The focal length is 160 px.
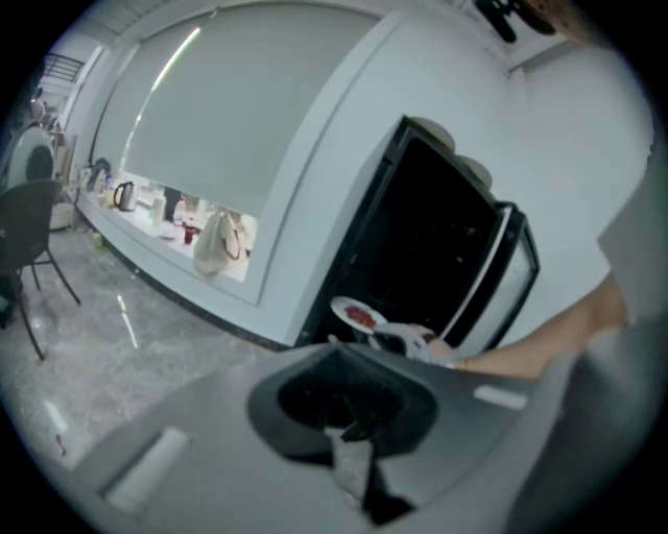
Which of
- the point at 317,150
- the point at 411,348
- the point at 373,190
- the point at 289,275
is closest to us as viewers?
the point at 411,348

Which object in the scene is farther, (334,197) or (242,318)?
(242,318)

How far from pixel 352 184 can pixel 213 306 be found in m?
0.943

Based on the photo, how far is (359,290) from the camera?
25.48 inches

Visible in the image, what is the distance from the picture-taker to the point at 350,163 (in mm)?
566

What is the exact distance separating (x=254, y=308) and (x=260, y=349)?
0.934ft

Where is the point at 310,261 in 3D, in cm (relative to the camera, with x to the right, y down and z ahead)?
(-10.3, -1.9, 67.8)

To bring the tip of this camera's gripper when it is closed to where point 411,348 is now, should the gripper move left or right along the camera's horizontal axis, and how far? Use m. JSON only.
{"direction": "right", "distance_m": 0.109}

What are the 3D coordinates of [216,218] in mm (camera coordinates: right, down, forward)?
(-511, -206, 578)

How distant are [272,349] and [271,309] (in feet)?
0.964

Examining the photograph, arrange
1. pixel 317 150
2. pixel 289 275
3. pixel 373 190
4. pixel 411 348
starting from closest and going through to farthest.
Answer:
pixel 411 348 → pixel 373 190 → pixel 317 150 → pixel 289 275

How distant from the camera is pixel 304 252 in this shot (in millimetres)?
667

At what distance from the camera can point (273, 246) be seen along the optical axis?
653mm

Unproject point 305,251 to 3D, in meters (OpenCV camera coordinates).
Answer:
(-0.124, -0.059, 0.666)

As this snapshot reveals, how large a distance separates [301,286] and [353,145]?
64.9cm

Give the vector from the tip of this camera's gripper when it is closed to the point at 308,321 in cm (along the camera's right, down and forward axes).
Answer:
(-6.3, 6.8, 21.6)

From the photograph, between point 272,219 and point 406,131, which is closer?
point 406,131

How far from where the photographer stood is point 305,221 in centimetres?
63.1

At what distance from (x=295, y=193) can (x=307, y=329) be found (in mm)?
519

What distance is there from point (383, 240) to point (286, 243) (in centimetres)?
40.1

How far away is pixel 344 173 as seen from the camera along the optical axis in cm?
57.8

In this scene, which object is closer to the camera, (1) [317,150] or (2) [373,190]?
(2) [373,190]

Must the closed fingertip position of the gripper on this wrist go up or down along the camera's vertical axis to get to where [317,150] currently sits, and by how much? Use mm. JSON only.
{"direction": "up", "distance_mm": 519}

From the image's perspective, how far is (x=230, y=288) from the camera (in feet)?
2.276

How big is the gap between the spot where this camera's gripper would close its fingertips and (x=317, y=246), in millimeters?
571

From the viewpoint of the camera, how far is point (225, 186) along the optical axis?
2.339 feet

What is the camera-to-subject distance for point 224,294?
0.720m
